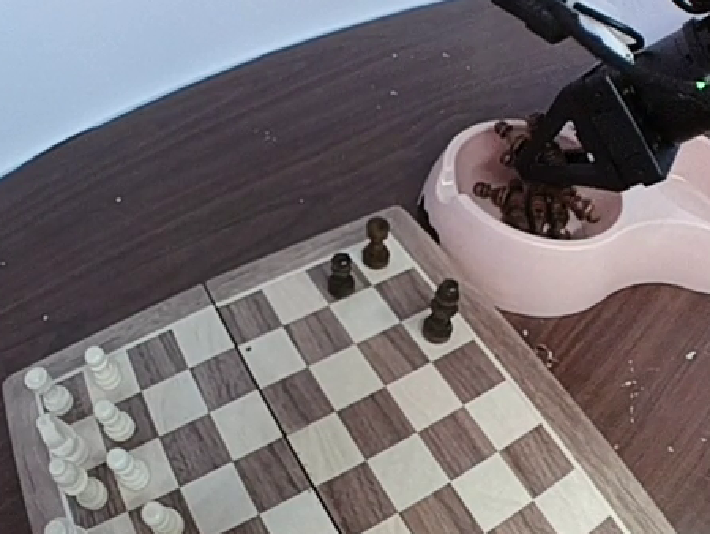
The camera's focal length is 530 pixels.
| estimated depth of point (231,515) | 22.4 centimetres |
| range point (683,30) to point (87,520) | 39.4 centimetres |
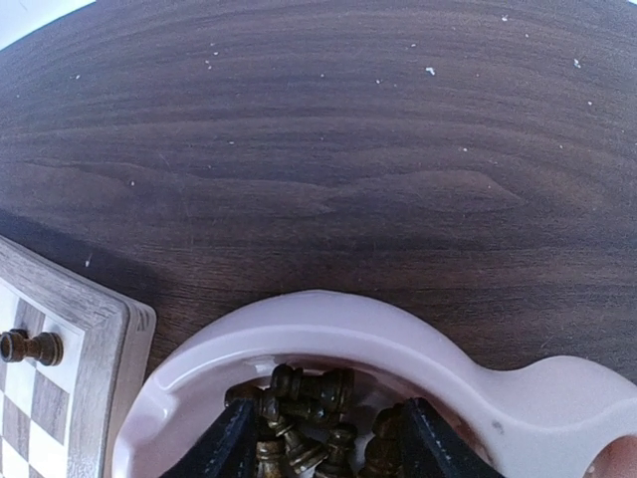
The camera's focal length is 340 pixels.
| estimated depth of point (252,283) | 14.8 centimetres |
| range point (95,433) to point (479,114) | 24.8 centimetres |
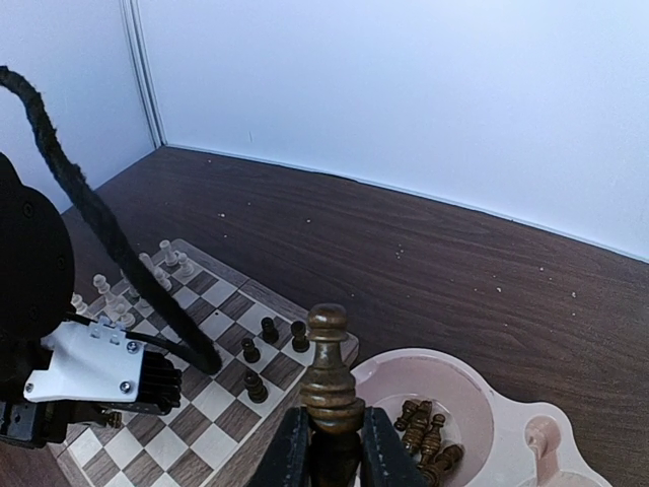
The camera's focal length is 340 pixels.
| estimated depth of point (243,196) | 56.2 centimetres |
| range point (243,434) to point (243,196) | 40.1 centimetres |
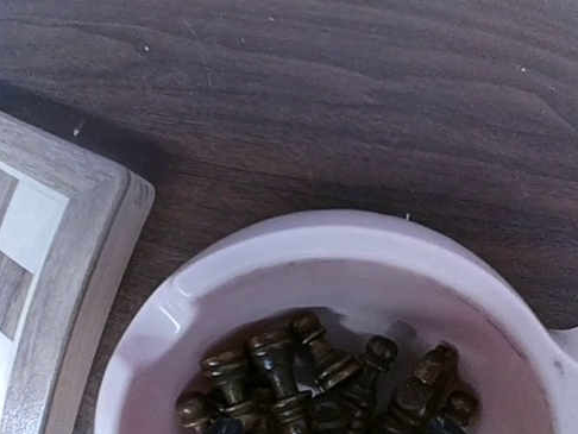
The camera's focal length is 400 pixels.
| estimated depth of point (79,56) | 19.2 centimetres |
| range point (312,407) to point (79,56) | 20.7 centimetres |
